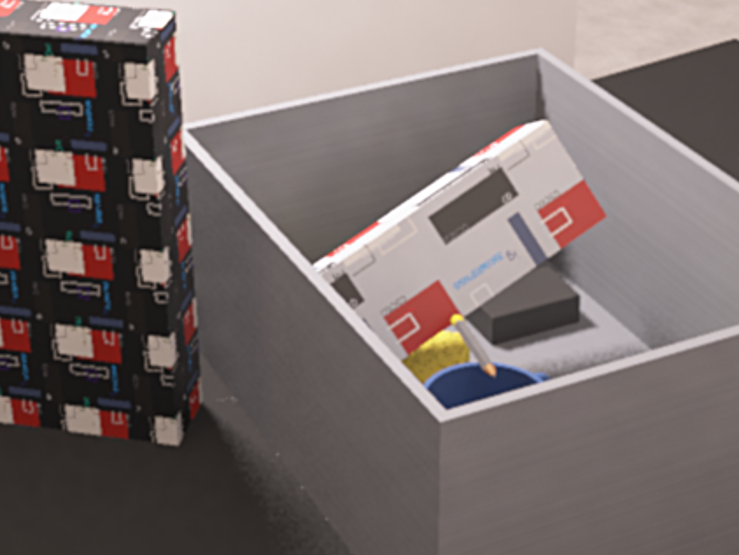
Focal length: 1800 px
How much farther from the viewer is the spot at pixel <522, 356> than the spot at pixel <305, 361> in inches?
7.5
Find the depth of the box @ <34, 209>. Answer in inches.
45.2
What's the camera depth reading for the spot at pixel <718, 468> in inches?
41.9
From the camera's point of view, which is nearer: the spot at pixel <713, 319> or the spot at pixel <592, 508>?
spot at pixel <592, 508>
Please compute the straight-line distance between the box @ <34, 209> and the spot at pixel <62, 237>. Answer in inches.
1.0
